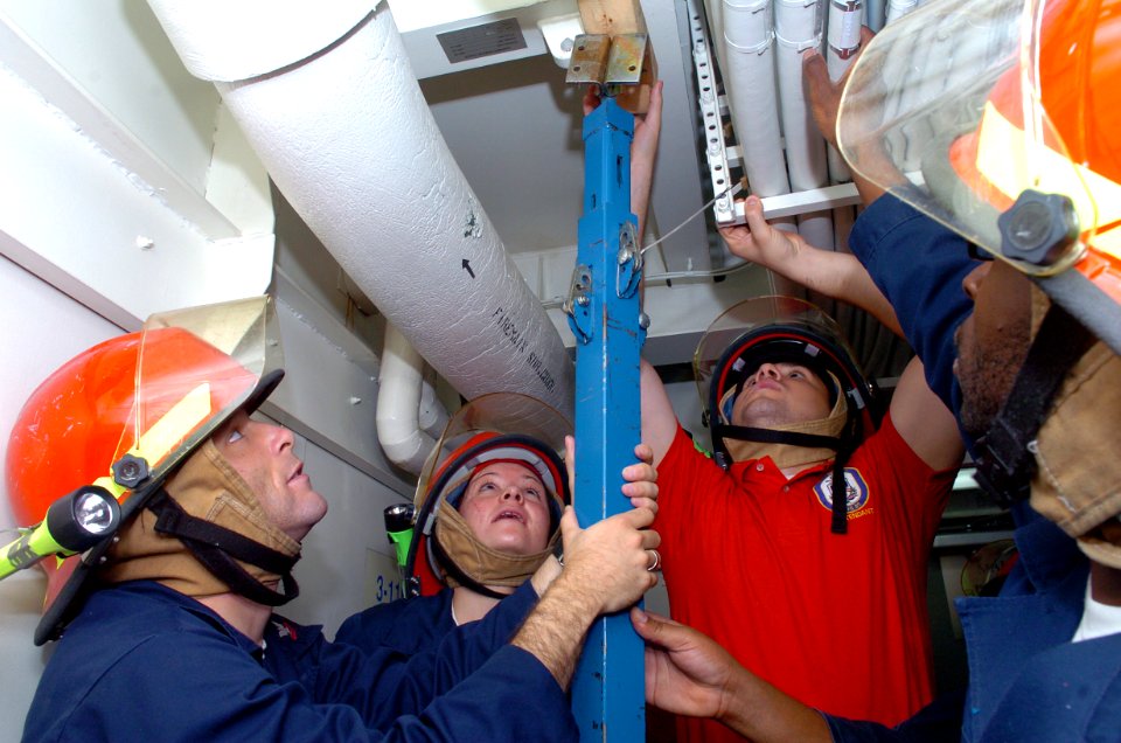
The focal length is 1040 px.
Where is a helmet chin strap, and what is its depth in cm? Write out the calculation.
Position in the image: (1029, 407)
Edges: (991, 495), (1069, 316)
Span in the image = sqrt((1069 - 991)^2 + (495 - 316)^2) = 195 px
True span: about 15.8 cm
Depth = focal length * true span / span in the image = 1040 * 15.8 / 195 = 84.3 cm
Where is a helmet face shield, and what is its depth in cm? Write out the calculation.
Position in the image: (197, 376)
Edges: (118, 460), (265, 297)
Span in the image = sqrt((265 - 118)^2 + (460 - 297)^2) = 219 px
True span: about 27.4 cm
Depth = focal length * true span / span in the image = 1040 * 27.4 / 219 = 130.1 cm
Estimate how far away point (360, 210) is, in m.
1.359
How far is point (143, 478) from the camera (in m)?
1.159
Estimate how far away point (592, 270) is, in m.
1.391
